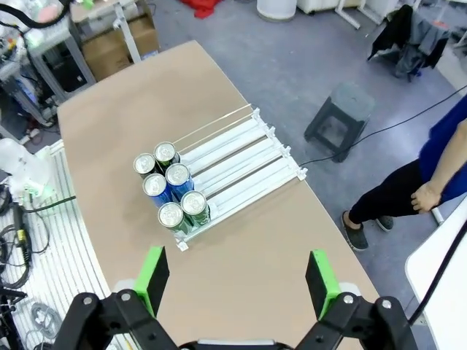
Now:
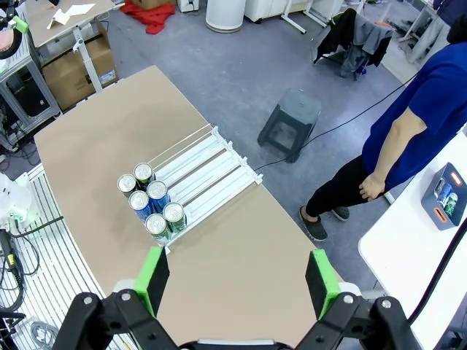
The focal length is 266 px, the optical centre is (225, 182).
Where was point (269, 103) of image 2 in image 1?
[319, 96]
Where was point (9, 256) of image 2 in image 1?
[19, 231]
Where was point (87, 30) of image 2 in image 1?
[132, 10]
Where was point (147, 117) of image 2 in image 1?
[181, 95]
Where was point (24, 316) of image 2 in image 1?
[25, 295]
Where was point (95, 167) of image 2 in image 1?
[119, 144]
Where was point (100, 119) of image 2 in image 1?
[130, 93]
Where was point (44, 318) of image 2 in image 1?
[46, 300]
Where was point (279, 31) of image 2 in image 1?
[332, 25]
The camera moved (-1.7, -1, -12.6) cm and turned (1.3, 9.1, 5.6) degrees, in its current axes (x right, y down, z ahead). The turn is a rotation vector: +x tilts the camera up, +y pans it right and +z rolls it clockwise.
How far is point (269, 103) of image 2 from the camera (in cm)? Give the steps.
In image 1: (319, 96)
Lens distortion: too large to triangulate
Depth by eye ≈ 212.1 cm
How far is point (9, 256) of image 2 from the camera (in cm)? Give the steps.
In image 1: (19, 231)
Lens distortion: too large to triangulate
Depth by eye ≈ 73.8 cm
